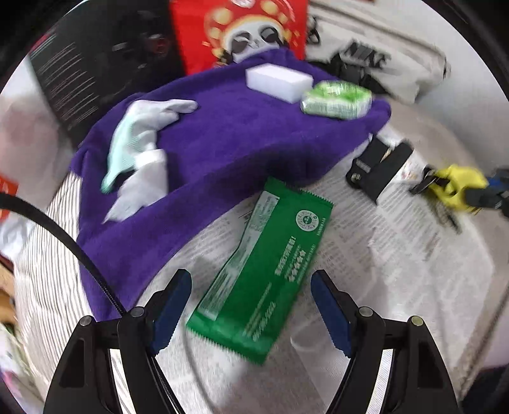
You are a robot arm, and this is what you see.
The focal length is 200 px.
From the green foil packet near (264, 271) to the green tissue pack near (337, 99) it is 186 mm.
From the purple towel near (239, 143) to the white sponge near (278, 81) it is 112 mm.
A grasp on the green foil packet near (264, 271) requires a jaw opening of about 50 mm.
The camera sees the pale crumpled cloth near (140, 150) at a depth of 159 mm.
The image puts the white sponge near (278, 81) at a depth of 199 mm.
